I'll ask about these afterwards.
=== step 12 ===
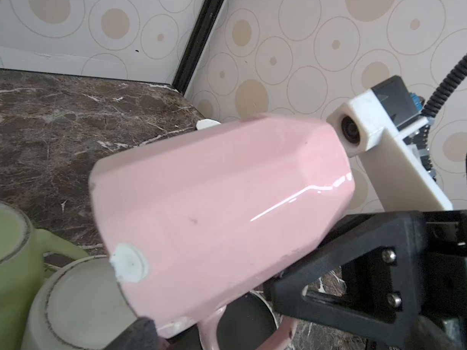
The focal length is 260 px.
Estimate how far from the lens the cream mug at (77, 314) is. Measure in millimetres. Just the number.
194
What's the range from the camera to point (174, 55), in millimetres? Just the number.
739
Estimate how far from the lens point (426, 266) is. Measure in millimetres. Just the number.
116
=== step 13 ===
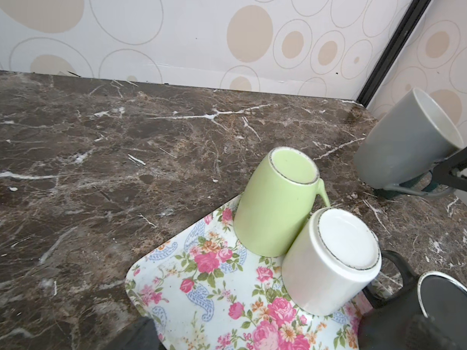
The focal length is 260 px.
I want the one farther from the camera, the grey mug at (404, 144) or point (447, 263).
point (447, 263)
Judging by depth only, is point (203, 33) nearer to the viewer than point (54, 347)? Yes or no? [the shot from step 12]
No.
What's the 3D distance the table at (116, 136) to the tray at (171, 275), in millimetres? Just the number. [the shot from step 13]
213
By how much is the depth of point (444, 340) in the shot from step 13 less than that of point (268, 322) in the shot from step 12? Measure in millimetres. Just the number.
170
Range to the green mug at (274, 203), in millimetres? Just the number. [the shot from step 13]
253
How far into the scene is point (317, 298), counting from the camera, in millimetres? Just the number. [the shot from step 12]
127
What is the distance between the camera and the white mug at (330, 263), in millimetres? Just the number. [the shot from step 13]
216
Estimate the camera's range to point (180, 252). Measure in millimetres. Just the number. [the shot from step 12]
100
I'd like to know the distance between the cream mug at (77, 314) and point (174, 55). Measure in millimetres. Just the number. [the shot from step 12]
670
